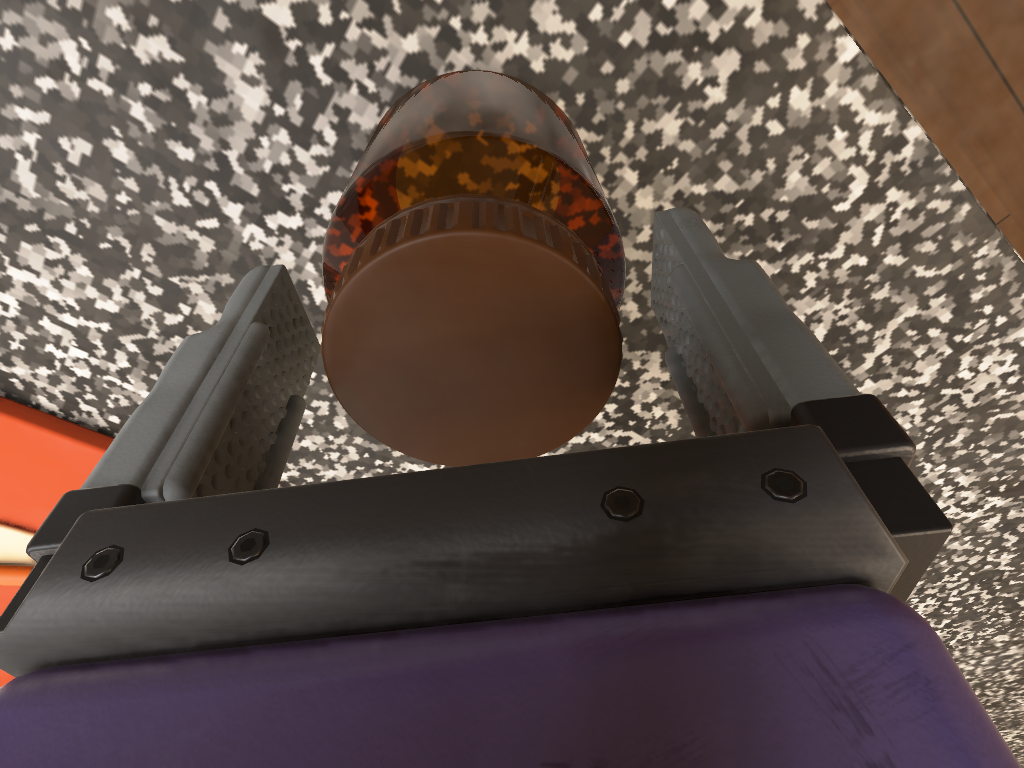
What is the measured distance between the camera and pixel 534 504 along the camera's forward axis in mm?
64

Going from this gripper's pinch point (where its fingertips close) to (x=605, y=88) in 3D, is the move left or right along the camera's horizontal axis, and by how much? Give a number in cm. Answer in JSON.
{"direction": "right", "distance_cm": 3.9}

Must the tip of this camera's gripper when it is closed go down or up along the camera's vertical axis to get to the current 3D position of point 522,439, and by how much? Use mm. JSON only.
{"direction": "down", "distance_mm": 40}

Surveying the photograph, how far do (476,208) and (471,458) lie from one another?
0.192 feet

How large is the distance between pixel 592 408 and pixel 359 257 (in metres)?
0.058

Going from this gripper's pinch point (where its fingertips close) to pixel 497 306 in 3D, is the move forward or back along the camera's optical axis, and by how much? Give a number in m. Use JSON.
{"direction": "back", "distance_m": 0.045}

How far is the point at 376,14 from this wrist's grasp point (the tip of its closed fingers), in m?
0.084

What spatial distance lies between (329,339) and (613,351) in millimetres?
57

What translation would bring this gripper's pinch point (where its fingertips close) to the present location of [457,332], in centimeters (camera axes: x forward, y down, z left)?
(-4.1, 1.7, 0.1)

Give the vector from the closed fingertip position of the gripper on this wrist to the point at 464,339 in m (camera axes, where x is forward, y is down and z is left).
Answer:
(-0.040, 0.018, 0.000)

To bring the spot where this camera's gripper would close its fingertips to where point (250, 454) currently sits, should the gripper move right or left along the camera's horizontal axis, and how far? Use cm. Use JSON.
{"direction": "left", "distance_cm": 4.4}

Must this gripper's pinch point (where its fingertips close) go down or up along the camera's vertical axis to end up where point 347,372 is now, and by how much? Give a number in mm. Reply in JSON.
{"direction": "down", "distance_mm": 25}

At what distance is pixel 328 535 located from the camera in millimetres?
64

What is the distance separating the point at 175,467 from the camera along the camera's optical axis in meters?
0.092

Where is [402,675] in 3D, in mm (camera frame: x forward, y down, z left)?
(50, 26, 10)

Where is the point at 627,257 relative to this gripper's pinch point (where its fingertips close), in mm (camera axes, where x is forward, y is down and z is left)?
(60, -21, -54)

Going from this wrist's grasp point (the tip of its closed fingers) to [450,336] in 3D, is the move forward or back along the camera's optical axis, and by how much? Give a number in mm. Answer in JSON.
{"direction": "back", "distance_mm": 41}

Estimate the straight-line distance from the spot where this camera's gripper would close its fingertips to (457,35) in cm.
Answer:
7.6

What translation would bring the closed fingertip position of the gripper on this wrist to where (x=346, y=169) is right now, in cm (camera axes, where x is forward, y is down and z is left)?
(3.6, -4.5, 4.5)

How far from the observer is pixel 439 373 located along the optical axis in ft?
0.381
